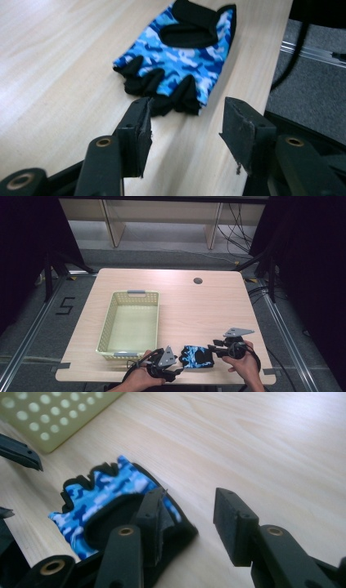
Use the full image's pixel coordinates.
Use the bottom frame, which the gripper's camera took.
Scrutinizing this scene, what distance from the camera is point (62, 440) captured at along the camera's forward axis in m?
0.24

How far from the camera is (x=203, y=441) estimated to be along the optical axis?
20.0cm

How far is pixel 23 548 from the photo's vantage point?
6.95 inches

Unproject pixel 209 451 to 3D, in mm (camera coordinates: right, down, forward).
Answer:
(41, -41, 193)

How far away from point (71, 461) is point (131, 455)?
80 mm

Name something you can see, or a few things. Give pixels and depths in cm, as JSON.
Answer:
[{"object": "glove", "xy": [101, 493], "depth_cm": 15.8}]

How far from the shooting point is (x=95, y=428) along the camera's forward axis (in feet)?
0.80

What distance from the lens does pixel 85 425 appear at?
0.826 ft

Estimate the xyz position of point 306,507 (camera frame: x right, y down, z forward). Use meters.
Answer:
(0.112, 0.015, 0.148)

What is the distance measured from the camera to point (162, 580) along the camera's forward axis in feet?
0.46

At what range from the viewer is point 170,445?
0.21 metres

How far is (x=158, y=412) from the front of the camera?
0.24 m

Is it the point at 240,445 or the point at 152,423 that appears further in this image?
the point at 152,423

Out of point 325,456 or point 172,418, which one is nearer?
point 325,456

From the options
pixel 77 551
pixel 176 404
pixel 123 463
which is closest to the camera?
pixel 77 551

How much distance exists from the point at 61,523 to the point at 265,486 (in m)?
0.18

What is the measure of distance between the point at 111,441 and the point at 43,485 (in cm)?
9.7

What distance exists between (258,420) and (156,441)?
0.12m
